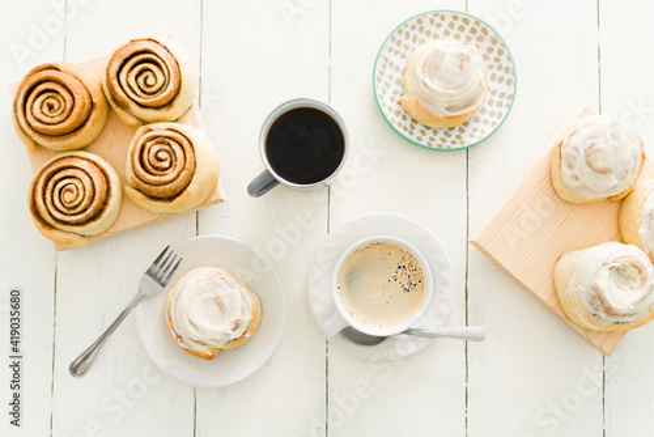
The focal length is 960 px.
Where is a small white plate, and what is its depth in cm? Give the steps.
Position in the image: (224, 359)
Edges: (177, 378), (257, 251)
Apparent size = sqrt((257 - 177)^2 + (378 - 251)^2) = 150 px
Physical size ≈ 15.8 cm
Distance = focal length * physical size / apparent size = 960 * 15.8 / 150 = 101.1 cm
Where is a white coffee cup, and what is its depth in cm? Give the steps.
Position in the image: (370, 329)
Edges: (326, 332), (424, 258)
Apparent size = sqrt((424 - 326)^2 + (332 - 258)^2) = 123 px
Physical size ≈ 12.4 cm
Distance = focal length * physical size / apparent size = 960 * 12.4 / 123 = 96.8 cm
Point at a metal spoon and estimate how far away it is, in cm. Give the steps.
Position in the image: (420, 332)
Edges: (344, 335), (483, 332)
Apparent size = sqrt((483 - 344)^2 + (335 - 332)^2) = 139 px
Physical size ≈ 13.8 cm
Distance = focal length * physical size / apparent size = 960 * 13.8 / 139 = 95.3 cm
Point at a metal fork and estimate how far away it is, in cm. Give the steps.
Position in the image: (145, 291)
Edges: (72, 374), (175, 253)
Apparent size = sqrt((175 - 72)^2 + (374 - 253)^2) = 159 px
Physical size ≈ 16.8 cm
Distance = focal length * physical size / apparent size = 960 * 16.8 / 159 = 101.4 cm
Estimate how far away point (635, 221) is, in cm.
99.7
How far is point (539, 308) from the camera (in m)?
1.053
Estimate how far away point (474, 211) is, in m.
1.054
